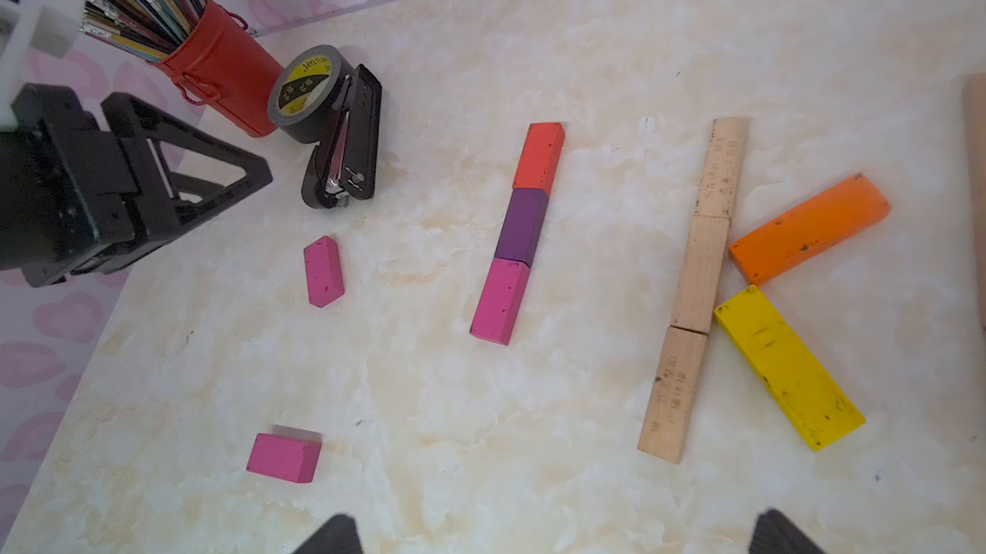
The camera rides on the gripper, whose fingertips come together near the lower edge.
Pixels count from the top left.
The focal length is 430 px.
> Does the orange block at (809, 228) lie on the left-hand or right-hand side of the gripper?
Right.
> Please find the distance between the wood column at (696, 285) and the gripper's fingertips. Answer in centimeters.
21.9 centimeters.
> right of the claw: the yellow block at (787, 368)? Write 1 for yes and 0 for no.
1
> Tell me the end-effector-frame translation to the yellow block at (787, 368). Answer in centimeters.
13.8 centimeters to the right, then 6.0 centimeters down, then 14.4 centimeters forward.
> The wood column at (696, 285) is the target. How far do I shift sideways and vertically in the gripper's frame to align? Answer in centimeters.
9.6 centimeters to the right, then 3.5 centimeters down.
